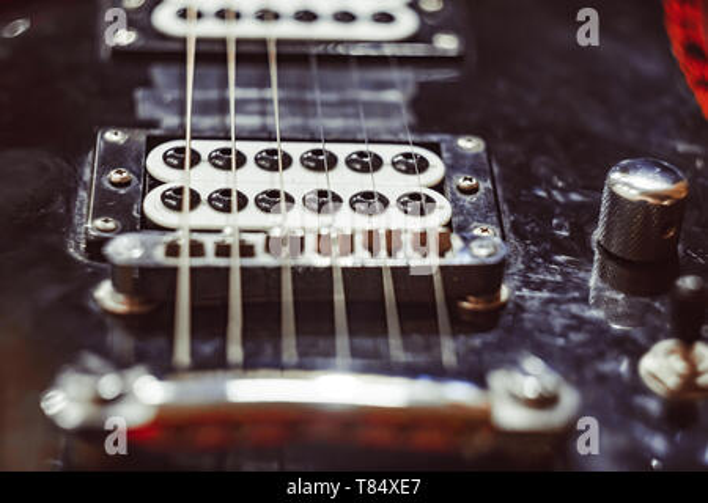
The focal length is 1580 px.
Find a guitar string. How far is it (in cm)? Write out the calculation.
Pixel: (233, 222)
Edges: (230, 8), (236, 363)
Size in the image = sqrt((236 - 230)^2 + (363 - 8)^2) = 355 px
True size ≈ 7.1 cm
Distance from the camera = focal length * true size / size in the image = 1580 * 7.1 / 355 = 31.6 cm
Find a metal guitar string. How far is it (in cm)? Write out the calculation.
Pixel: (184, 233)
Edges: (181, 365), (191, 7)
Size in the image = sqrt((191 - 181)^2 + (365 - 7)^2) = 358 px
True size ≈ 7.2 cm
Distance from the camera = focal length * true size / size in the image = 1580 * 7.2 / 358 = 31.8 cm
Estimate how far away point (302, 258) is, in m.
0.32
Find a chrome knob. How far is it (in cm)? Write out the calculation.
Pixel: (642, 209)
Edges: (631, 260), (653, 159)
Size in the image = sqrt((653 - 631)^2 + (260 - 159)^2) = 103 px
True size ≈ 2.2 cm
Distance from the camera = focal length * true size / size in the image = 1580 * 2.2 / 103 = 33.7 cm
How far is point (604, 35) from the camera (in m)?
0.44
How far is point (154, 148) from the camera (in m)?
0.36
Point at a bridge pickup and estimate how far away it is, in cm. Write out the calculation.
Pixel: (307, 230)
Edges: (87, 211), (499, 223)
Size in the image = sqrt((499 - 87)^2 + (223 - 211)^2) = 412 px
True size ≈ 8.9 cm
Distance from the camera = focal length * true size / size in the image = 1580 * 8.9 / 412 = 34.1 cm
